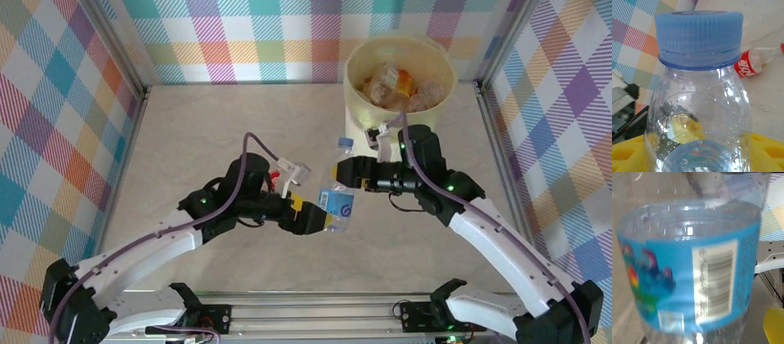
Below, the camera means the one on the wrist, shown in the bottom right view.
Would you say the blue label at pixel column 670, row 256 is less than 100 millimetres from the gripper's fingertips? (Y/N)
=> Y
